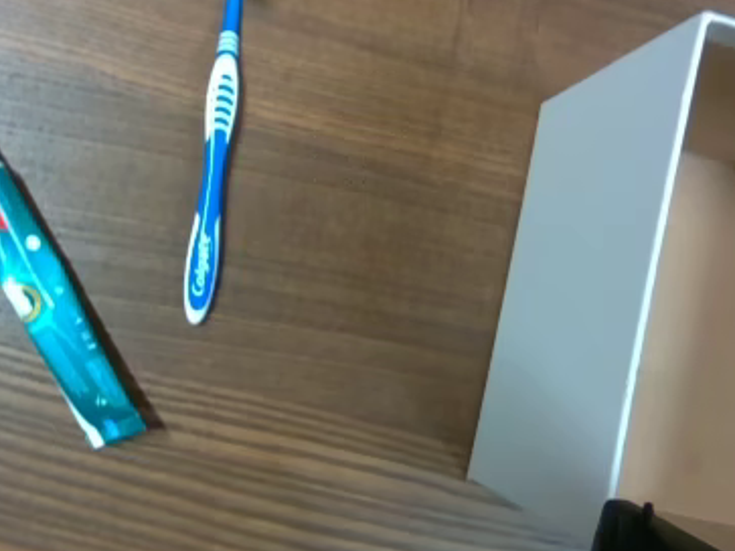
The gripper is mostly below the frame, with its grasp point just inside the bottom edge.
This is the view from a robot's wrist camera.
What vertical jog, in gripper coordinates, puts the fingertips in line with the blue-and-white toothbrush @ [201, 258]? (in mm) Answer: Down 36 millimetres
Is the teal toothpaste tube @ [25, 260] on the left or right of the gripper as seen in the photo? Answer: Left
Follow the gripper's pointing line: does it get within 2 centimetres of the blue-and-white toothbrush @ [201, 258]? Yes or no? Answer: No
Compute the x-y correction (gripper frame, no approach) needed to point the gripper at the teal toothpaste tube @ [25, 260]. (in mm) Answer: Left 102 millimetres, down 30 millimetres
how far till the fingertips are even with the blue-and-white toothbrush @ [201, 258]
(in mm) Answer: Roughly 191 millimetres
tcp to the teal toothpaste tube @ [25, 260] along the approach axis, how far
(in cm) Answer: Roughly 17.3 centimetres
